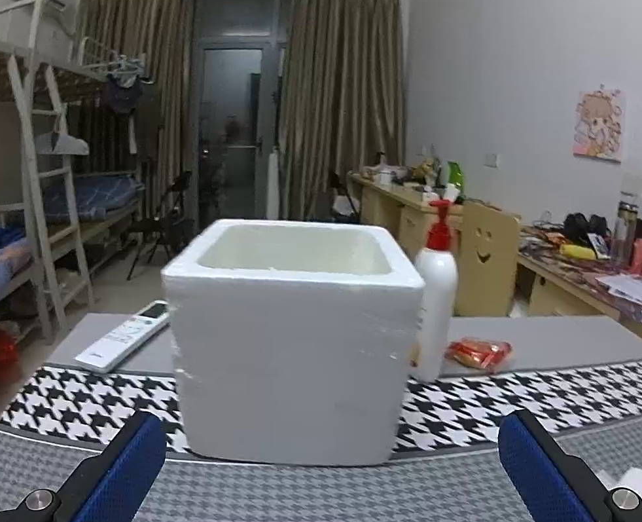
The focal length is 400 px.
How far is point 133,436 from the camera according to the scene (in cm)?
8.7

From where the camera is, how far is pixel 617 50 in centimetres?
113.5

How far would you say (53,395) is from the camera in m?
0.338

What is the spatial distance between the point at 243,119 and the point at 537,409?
385.6cm

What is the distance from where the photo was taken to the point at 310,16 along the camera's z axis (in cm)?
335.9

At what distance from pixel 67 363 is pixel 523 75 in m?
2.305

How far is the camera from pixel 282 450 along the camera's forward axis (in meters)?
0.288

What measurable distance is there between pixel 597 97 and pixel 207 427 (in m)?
1.807

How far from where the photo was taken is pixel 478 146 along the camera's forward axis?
7.798ft

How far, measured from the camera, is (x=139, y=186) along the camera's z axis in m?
3.314

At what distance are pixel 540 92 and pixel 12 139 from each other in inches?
142.82

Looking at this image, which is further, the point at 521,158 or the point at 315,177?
the point at 315,177

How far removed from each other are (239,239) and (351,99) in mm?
3612

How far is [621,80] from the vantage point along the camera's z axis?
1149mm

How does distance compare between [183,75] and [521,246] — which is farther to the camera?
[183,75]

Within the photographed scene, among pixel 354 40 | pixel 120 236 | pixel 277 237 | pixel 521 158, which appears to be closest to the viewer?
pixel 277 237

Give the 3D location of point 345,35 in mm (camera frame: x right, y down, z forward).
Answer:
(225, -2181, 3453)

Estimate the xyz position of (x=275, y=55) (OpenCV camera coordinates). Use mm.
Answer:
(-449, -2028, 3599)

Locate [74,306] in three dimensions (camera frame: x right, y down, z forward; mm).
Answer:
(-1529, 252, 2148)

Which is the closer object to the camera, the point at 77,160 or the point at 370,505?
the point at 370,505

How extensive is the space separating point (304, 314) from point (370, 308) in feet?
0.138

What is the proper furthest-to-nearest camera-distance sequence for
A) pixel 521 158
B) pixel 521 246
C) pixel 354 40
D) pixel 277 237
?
pixel 354 40, pixel 521 158, pixel 521 246, pixel 277 237

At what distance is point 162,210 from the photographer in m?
3.095
